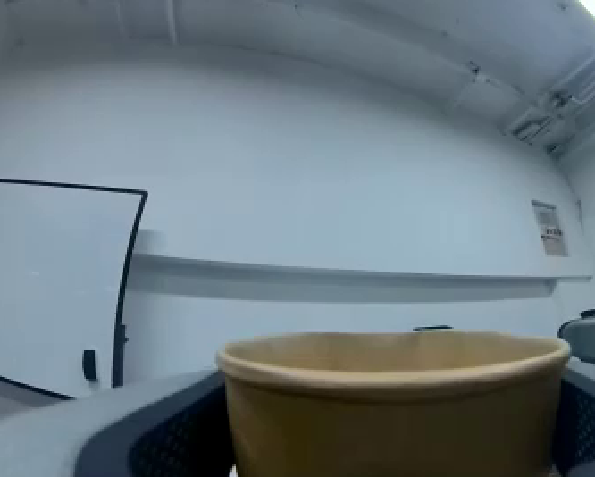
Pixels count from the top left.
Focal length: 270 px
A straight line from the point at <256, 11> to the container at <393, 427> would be 231 cm long.
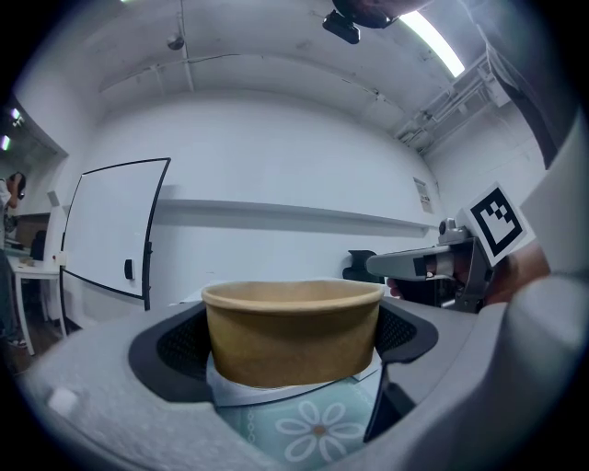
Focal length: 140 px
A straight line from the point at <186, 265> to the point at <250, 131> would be 128 cm long.
